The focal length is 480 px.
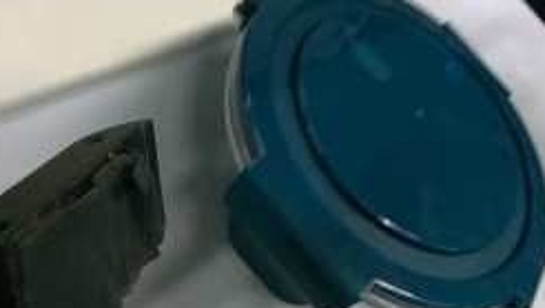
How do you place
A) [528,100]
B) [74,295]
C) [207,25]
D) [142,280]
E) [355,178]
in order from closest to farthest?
[74,295] < [355,178] < [142,280] < [207,25] < [528,100]

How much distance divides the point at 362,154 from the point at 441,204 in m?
0.035

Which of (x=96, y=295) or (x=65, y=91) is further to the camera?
(x=65, y=91)

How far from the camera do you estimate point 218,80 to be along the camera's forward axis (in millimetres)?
238

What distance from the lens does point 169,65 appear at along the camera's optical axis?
0.230 meters

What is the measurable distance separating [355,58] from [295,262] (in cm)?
8.3

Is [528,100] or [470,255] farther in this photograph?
[528,100]

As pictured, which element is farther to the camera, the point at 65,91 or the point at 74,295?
the point at 65,91

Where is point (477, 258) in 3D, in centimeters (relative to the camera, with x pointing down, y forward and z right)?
(3.6, 16.1, 7.1)

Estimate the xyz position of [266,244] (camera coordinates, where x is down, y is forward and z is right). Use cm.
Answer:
(2.7, 14.7, -0.1)

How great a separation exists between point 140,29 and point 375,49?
0.336 ft

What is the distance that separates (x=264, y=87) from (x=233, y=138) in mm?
19

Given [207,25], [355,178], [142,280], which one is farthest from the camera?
[207,25]

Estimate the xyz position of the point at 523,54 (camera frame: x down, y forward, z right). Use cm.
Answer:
(-8.9, 40.0, 22.6)

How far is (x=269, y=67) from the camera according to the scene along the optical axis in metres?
0.161

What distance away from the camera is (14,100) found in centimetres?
18.1

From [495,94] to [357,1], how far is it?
0.264 feet

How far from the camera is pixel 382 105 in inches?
6.92

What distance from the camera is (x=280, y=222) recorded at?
5.55 inches

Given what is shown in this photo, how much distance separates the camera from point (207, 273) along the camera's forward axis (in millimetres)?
192

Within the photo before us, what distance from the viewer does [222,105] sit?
0.761 ft

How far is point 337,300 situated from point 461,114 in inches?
4.05

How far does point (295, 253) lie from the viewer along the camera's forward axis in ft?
0.465
